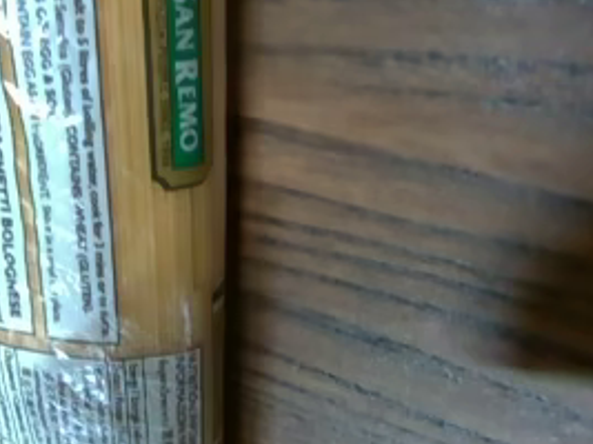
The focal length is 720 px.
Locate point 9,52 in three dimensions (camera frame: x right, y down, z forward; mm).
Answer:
(-40, -24, 96)

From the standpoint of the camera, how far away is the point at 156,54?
0.10m

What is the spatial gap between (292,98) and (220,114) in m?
0.01

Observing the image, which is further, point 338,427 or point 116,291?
point 338,427

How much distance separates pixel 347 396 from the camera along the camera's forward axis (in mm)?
127

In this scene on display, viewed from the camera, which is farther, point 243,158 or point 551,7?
point 243,158

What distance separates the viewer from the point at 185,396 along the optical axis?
122 mm

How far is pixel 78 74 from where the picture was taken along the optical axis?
9.7cm

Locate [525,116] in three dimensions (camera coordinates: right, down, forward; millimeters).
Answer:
(30, -14, 101)

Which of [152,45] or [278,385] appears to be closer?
[152,45]

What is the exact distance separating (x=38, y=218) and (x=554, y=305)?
7.6 centimetres

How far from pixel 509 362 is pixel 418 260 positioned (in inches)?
0.79

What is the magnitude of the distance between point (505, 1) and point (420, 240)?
0.04 metres

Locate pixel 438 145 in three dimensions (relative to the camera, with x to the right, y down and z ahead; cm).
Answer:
(2.0, -1.1, 10.7)

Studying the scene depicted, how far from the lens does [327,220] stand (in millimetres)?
118

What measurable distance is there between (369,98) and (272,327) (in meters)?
0.04

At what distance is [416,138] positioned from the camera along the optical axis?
0.353 feet

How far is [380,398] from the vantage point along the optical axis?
12.4cm

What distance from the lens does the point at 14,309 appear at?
0.366 ft

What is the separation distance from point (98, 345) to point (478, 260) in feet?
0.20

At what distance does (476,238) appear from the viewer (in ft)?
0.36
